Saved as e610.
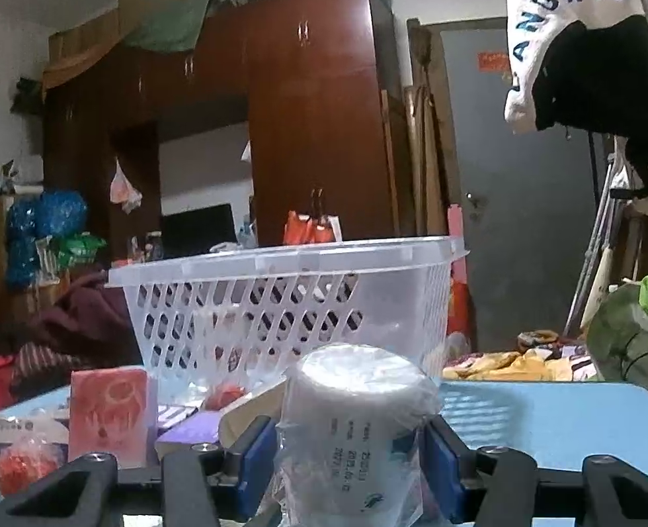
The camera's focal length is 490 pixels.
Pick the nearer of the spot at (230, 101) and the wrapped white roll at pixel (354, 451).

wrapped white roll at pixel (354, 451)

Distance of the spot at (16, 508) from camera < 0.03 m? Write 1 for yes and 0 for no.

0

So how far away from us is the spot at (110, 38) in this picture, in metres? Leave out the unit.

3.14

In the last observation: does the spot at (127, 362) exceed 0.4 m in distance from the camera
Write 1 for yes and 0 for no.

1

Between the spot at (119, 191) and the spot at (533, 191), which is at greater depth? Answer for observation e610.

spot at (119, 191)

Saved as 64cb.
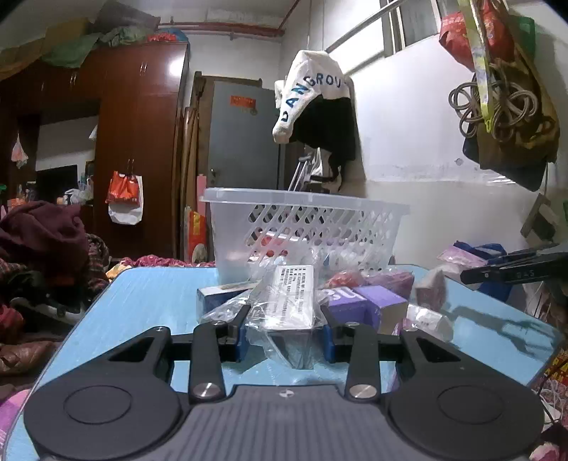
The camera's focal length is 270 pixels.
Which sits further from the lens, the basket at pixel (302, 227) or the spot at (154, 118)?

spot at (154, 118)

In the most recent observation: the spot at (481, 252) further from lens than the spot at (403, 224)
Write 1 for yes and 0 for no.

0

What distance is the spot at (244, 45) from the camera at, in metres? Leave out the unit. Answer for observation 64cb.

2.41

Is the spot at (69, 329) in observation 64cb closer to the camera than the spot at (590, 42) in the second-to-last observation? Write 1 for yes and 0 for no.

1

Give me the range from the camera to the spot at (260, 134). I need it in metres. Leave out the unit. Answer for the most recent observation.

2.58

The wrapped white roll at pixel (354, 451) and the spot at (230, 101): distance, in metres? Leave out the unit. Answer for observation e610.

2.96

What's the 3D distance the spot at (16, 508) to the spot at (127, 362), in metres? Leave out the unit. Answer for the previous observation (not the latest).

1.07

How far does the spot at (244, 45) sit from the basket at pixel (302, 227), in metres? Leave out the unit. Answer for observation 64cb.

3.25

